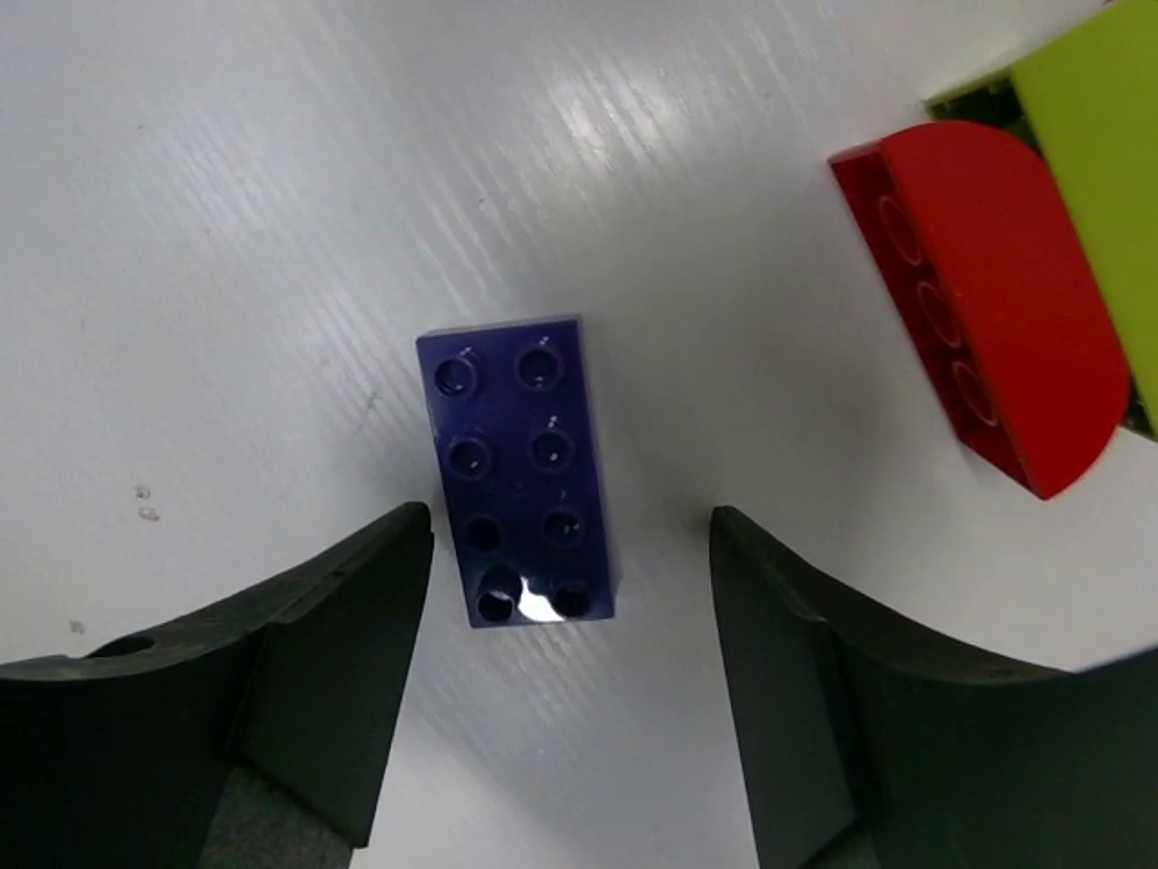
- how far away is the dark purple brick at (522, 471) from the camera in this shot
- The camera is 141 mm from the dark purple brick at (522, 471).
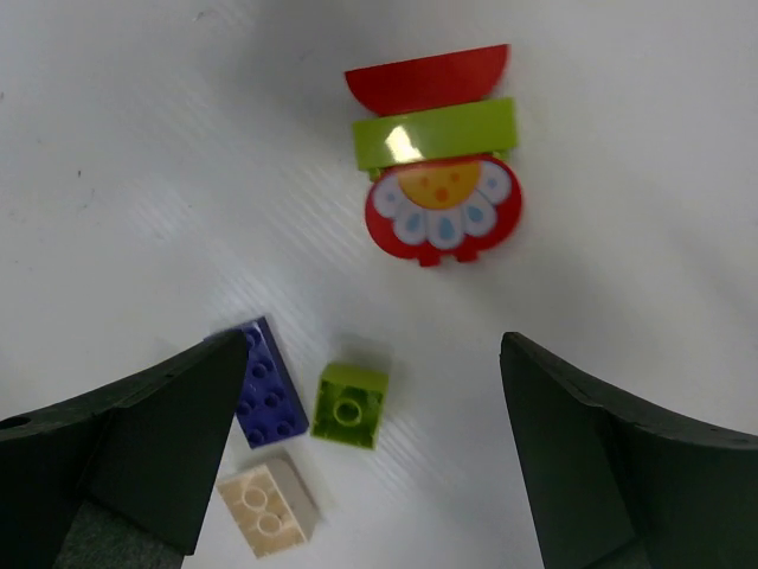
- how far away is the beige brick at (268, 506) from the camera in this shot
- The camera is 232 mm from the beige brick at (268, 506).
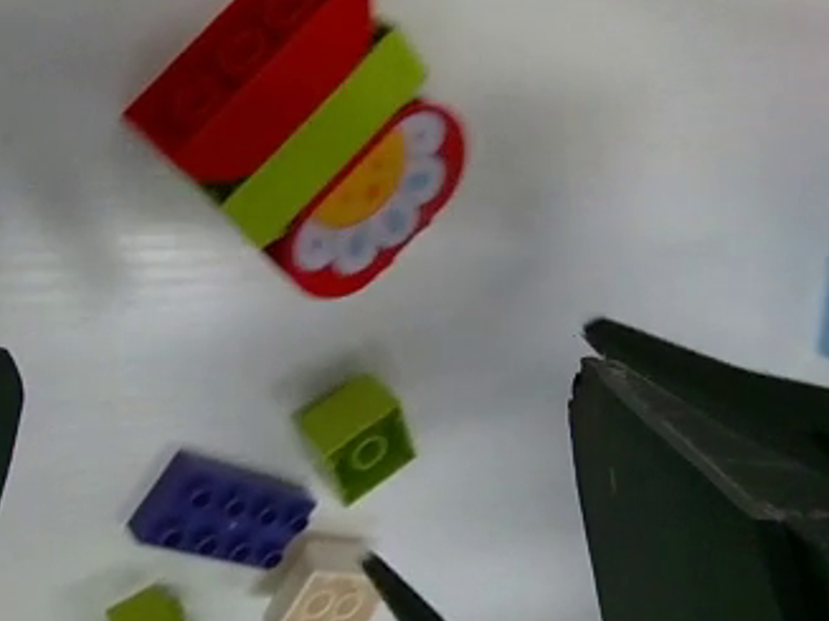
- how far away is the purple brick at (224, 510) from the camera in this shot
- The camera is 323 mm from the purple brick at (224, 510).
